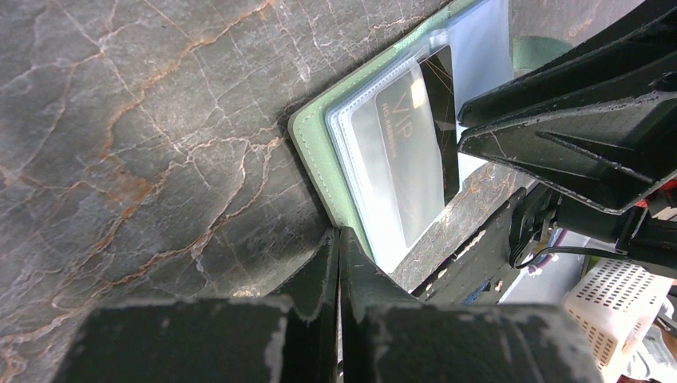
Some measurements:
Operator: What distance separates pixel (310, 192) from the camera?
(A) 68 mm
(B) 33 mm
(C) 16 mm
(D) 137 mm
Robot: D
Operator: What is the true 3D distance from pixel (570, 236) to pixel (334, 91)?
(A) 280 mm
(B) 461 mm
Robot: B
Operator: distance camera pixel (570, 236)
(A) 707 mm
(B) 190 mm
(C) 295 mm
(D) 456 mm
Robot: D
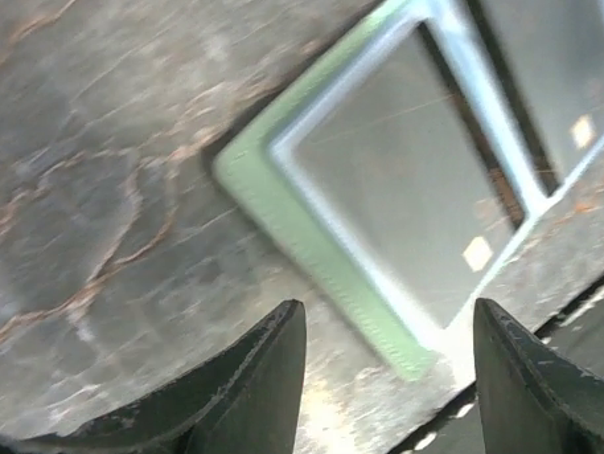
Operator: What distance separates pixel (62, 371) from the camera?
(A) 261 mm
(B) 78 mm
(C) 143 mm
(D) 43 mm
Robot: C
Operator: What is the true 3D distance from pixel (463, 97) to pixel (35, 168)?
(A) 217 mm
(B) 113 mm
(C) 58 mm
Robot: B
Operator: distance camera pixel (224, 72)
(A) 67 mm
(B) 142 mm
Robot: B
